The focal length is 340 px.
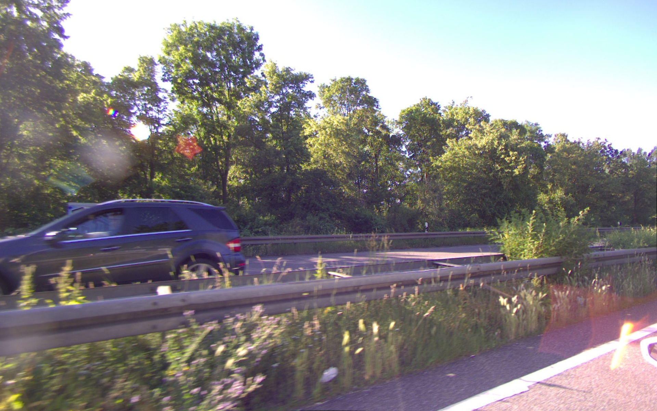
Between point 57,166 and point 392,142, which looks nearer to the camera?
point 57,166

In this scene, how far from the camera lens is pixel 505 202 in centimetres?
2783

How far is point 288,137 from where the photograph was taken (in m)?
20.9

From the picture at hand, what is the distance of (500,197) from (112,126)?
3013 centimetres

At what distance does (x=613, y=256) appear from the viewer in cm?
740

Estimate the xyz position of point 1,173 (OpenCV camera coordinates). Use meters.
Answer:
(-12.36, -1.23, 12.62)

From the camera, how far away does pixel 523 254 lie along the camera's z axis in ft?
19.5

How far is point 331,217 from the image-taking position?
21798mm

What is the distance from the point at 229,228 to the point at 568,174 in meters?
44.4

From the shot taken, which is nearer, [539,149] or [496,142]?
[496,142]

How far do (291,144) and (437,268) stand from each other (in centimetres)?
1779

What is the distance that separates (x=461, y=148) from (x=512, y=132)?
13.0 feet

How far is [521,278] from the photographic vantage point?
198 inches

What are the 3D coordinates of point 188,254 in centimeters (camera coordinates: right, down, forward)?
(-249, 78, 588)

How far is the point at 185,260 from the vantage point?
19.3 feet

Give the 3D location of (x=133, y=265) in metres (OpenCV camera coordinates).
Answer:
(-3.22, 0.90, 5.51)

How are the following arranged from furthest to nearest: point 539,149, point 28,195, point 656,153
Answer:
1. point 656,153
2. point 539,149
3. point 28,195

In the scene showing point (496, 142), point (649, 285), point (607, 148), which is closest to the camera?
point (649, 285)

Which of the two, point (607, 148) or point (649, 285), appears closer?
point (649, 285)

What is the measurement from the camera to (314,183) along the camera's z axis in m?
19.9

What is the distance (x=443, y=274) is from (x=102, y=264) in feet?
17.1

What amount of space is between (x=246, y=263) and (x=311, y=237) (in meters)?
8.69

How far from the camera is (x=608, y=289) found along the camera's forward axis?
5.98 m
